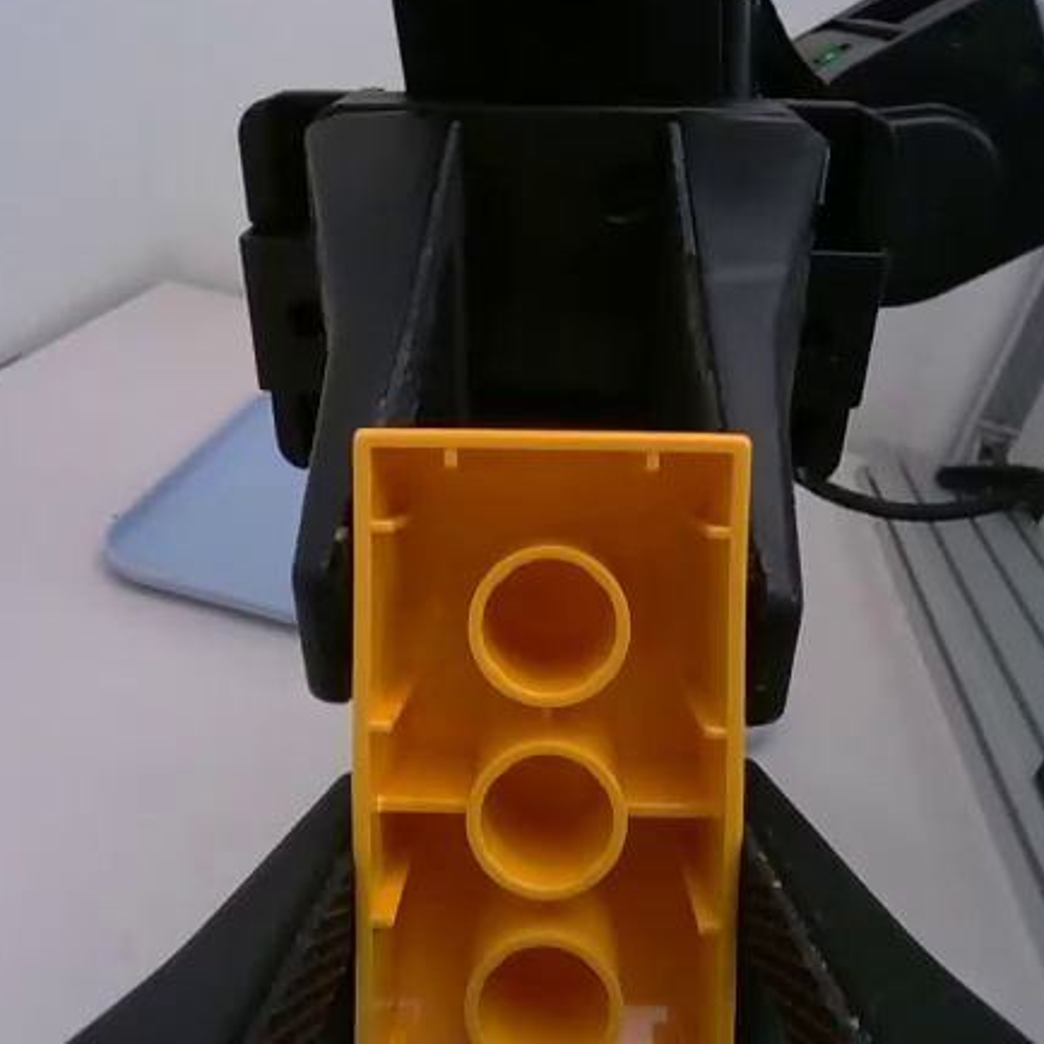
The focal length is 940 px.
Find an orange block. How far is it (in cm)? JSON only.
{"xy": [552, 576], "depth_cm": 8.6}
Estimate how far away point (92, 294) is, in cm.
79.0
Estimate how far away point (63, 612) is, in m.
0.470
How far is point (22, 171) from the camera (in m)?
0.662
